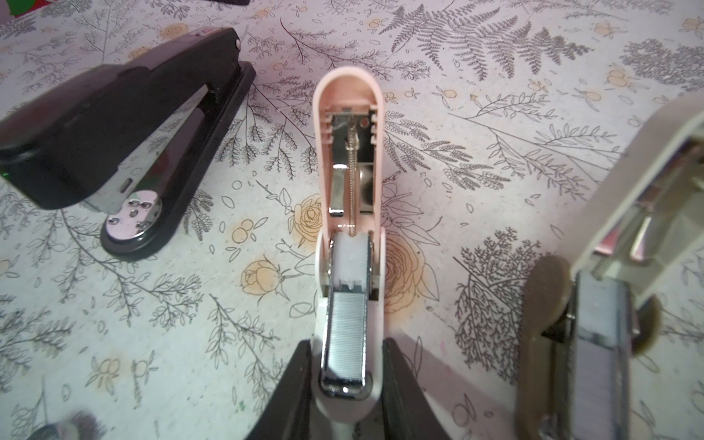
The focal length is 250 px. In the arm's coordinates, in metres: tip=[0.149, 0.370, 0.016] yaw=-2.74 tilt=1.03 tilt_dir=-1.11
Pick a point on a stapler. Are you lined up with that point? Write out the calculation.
Stapler: pixel (592, 307)
Spot straight below the gripper: (344, 354)
Offset right in the picture ≈ 0.084 m
Offset up in the picture ≈ 0.010 m
Picture right, in the arm's axes = (cos(yaw), sin(yaw)) = (cos(-2.74), sin(-2.74)) = (-0.920, -0.391)
Picture up, in the arm's axes = (-sin(yaw), cos(yaw)) = (0.391, -0.920)
Move = offset right * picture right + offset up * picture up = 0.084 * (-0.920, -0.391) + 0.010 * (0.391, -0.920) = (-0.073, -0.042) m
Target = tip + move = (0.149, 0.370) + (-0.073, -0.042) = (0.076, 0.328) m
Length of the move = sqrt((-0.073)^2 + (-0.042)^2) = 0.084 m
Lined up (within 0.02 m)? 0.084 >= 0.02, so no
